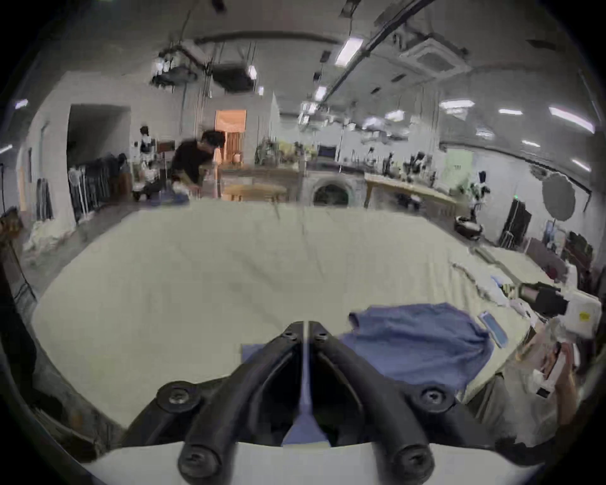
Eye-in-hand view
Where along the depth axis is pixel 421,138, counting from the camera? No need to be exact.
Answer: 503 cm
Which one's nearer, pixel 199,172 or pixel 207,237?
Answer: pixel 207,237
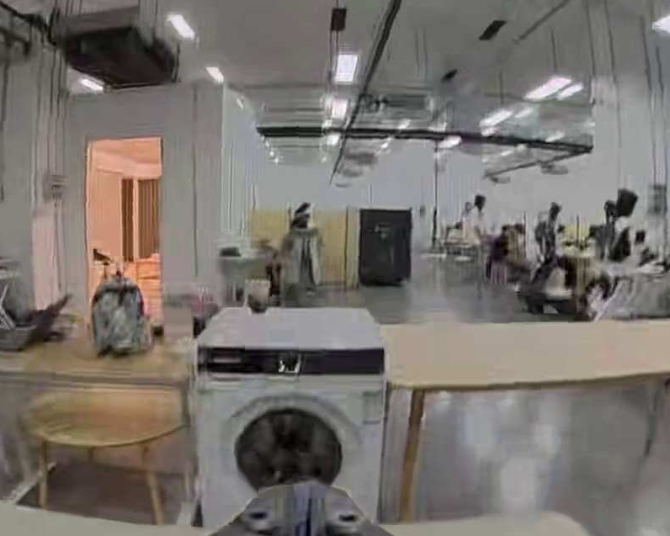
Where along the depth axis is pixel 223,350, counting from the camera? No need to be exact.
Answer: 140 cm
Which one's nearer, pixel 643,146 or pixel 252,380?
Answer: pixel 252,380
